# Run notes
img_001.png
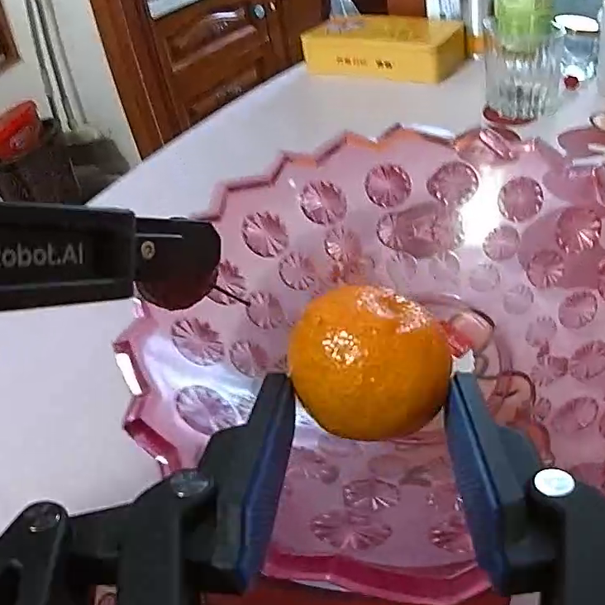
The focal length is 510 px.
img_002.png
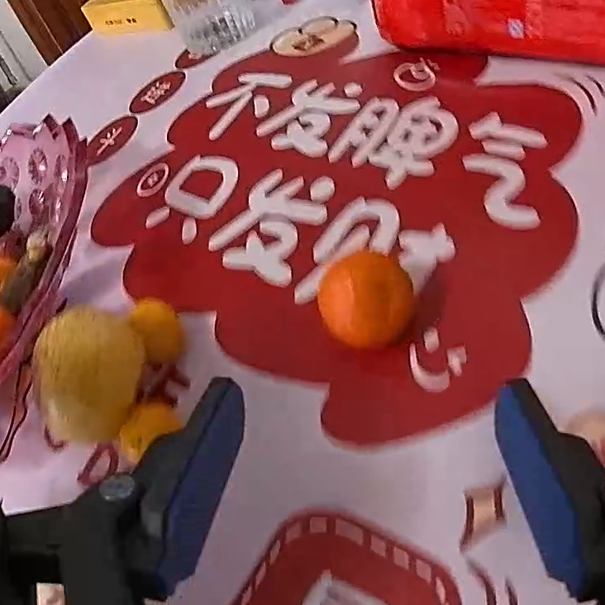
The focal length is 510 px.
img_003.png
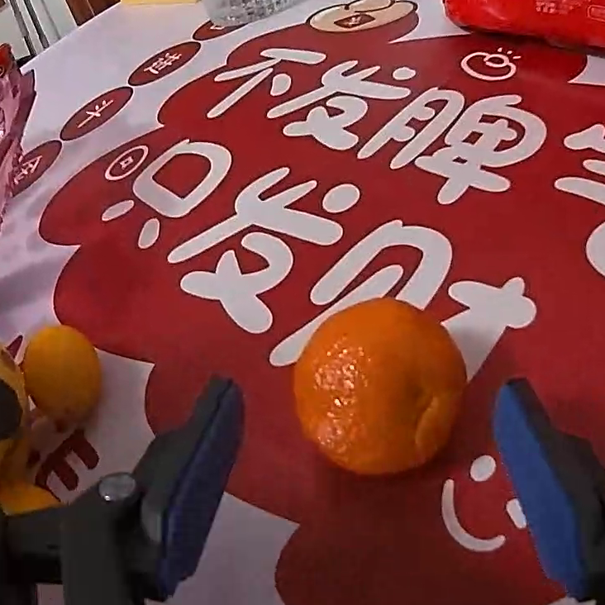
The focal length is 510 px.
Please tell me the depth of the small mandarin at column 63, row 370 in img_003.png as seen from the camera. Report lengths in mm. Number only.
149

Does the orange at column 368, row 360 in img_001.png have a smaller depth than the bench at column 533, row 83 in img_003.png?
Yep

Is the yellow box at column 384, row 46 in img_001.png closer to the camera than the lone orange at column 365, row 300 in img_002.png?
Nope

